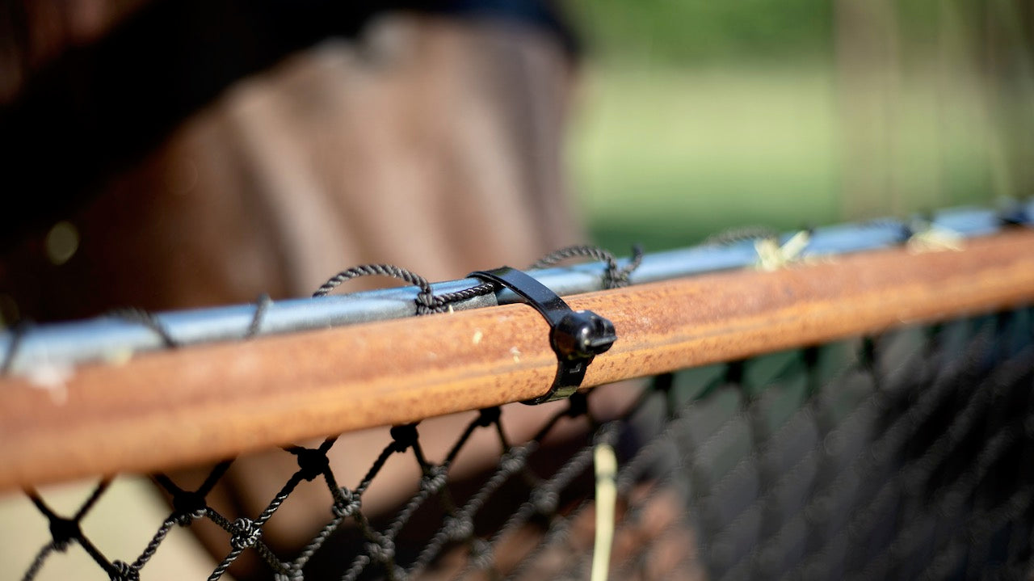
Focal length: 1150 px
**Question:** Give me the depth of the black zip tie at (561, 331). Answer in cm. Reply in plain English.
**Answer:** Looking through the camera, the black zip tie at (561, 331) is about 44.7 cm away.

